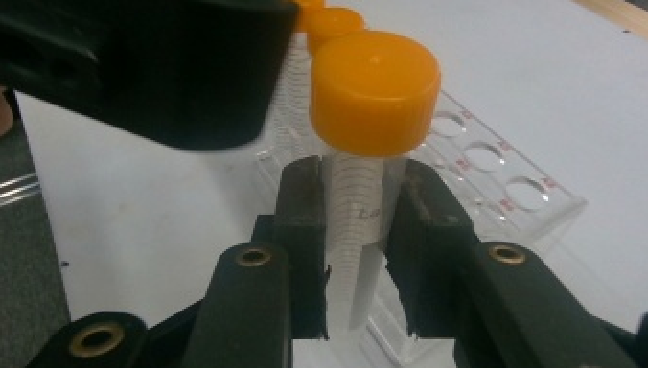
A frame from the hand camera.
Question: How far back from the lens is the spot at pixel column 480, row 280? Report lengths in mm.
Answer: about 68 mm

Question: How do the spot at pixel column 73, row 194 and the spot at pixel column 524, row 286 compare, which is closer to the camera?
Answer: the spot at pixel column 524, row 286

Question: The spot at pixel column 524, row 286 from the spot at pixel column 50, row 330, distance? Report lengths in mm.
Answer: about 1045 mm

